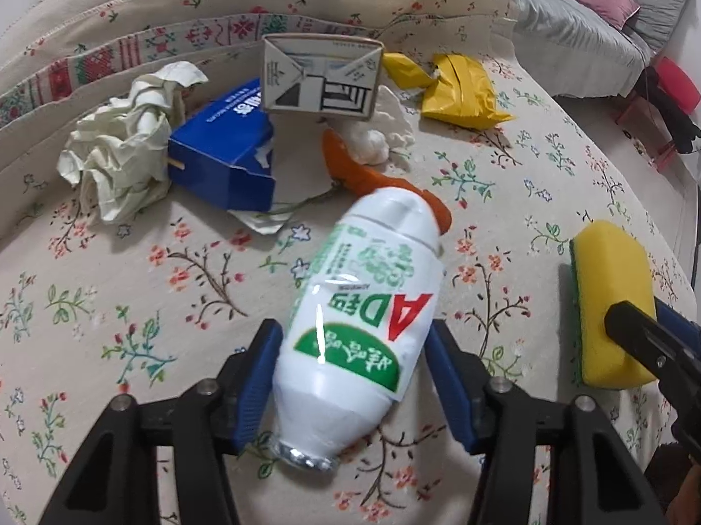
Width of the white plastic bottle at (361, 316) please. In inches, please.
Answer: Approximately 1.9 inches.
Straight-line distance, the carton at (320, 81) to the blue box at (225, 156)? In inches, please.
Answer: Somewhere around 2.0 inches.
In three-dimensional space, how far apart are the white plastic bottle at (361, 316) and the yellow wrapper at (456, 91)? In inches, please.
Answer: roughly 7.1 inches
